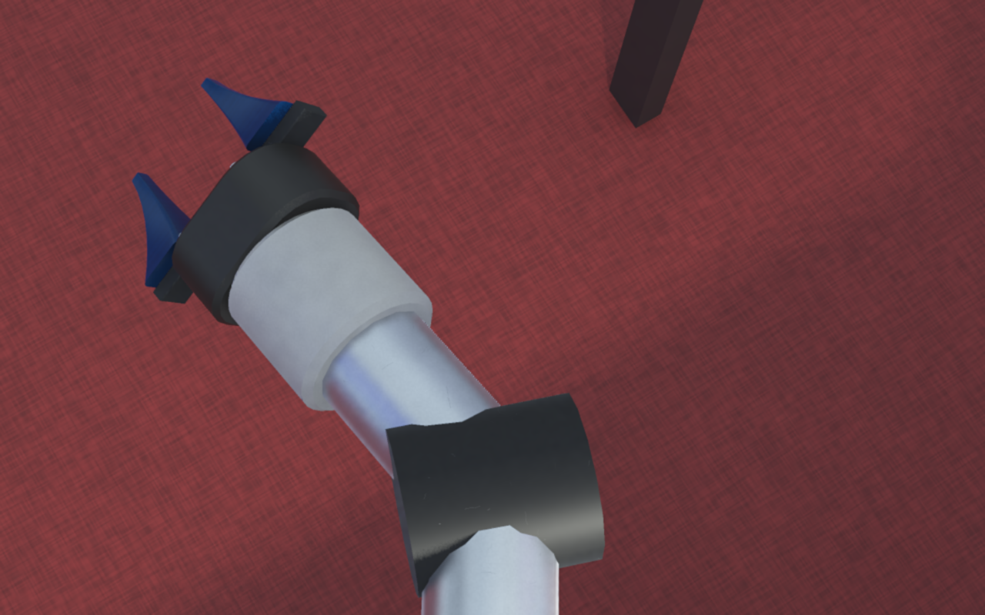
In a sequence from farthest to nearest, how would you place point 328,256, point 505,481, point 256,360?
point 256,360
point 328,256
point 505,481

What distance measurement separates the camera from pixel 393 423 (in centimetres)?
58.3

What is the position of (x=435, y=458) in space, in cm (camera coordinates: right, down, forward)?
(-1.9, 5.0, 56.2)

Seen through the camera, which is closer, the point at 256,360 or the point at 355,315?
the point at 355,315

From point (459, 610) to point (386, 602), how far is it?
1063 mm

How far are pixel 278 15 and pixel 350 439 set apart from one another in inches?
18.17

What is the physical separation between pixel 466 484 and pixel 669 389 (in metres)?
1.128

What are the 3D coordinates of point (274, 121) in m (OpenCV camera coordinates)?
(-0.082, -0.070, 0.634)

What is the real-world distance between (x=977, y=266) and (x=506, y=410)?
1252 millimetres

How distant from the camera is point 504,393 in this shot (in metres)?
1.660

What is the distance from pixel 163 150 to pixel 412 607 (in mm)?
529

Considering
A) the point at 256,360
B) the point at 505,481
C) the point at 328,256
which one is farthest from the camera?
the point at 256,360

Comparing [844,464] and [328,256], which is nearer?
[328,256]

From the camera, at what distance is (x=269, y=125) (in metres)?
0.633

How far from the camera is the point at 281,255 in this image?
60.5 cm

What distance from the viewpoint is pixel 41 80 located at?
5.678ft

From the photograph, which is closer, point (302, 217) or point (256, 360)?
point (302, 217)

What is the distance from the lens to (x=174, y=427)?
163.2 centimetres

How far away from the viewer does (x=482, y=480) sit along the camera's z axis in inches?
22.00

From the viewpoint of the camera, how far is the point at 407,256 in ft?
5.566

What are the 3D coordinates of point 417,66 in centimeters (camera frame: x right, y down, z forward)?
(-7.8, -25.2, 175.9)

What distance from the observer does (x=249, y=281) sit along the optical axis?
609 mm

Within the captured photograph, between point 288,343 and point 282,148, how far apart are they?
77 mm
